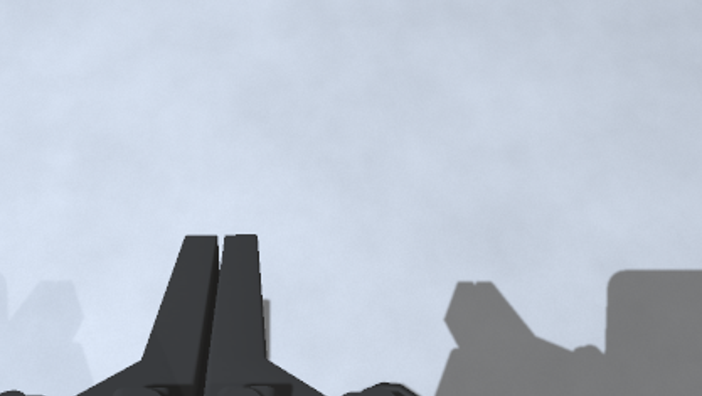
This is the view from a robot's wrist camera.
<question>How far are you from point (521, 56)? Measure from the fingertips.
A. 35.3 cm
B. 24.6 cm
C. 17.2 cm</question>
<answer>B</answer>
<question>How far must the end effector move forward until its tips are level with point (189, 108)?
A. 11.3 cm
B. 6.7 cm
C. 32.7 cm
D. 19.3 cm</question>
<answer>D</answer>
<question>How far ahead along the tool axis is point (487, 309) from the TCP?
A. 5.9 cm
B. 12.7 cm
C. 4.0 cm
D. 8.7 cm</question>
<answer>B</answer>
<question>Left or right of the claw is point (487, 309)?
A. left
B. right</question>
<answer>B</answer>
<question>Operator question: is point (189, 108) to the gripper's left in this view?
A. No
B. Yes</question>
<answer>B</answer>
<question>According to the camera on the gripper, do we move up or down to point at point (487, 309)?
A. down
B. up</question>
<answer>A</answer>
